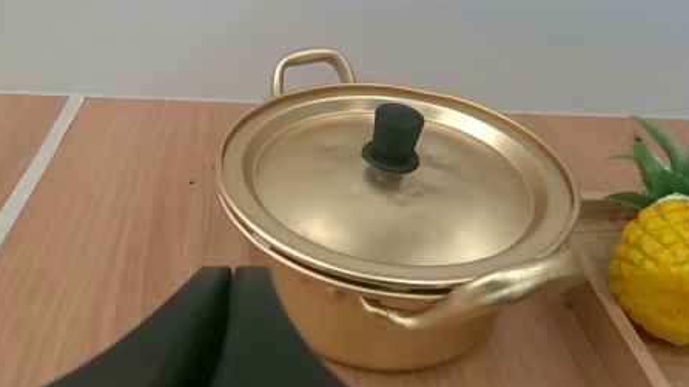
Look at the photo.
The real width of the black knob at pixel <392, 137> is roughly 2.0 centimeters.
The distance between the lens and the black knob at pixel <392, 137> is 27.3 centimeters.
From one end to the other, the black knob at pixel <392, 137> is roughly 3.4 centimeters.
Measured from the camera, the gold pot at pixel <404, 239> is 24.5 centimeters away.
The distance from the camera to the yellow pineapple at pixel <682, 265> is 25.8 centimeters.
